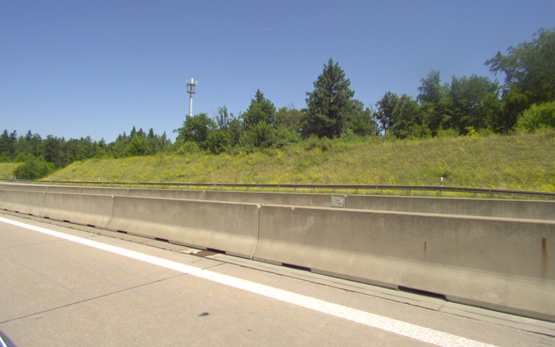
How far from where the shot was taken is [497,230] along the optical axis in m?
4.02

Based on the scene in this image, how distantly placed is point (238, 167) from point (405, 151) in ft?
71.3

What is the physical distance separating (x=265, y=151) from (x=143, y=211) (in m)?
36.1

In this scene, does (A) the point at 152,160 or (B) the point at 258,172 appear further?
(A) the point at 152,160

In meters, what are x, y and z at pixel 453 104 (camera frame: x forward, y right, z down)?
(67.23, 34.59, -13.19)

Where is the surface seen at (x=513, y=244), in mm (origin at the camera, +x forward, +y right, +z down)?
(3909, 2689, 787)

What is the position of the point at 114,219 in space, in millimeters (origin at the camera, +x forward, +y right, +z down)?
(9876, -4830, 1330)

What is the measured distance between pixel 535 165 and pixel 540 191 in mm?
4636

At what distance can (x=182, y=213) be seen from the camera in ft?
25.8

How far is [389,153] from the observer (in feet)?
112

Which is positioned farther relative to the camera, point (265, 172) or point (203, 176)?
point (203, 176)

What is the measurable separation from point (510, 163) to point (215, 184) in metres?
31.3

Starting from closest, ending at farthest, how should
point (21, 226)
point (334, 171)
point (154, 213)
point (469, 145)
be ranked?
point (154, 213) → point (21, 226) → point (469, 145) → point (334, 171)

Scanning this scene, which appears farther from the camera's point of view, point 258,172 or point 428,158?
point 258,172

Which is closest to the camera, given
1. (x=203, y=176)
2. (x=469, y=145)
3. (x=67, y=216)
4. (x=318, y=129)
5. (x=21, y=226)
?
(x=21, y=226)

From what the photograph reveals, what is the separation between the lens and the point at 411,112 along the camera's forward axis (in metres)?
77.3

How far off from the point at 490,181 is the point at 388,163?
9.42 metres

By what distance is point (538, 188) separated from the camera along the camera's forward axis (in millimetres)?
21974

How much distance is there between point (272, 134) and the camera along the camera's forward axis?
48909 mm

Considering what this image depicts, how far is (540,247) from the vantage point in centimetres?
380

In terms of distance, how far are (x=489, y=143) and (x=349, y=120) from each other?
158ft

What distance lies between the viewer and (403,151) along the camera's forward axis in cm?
3347

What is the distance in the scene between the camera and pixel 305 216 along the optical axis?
5.65m
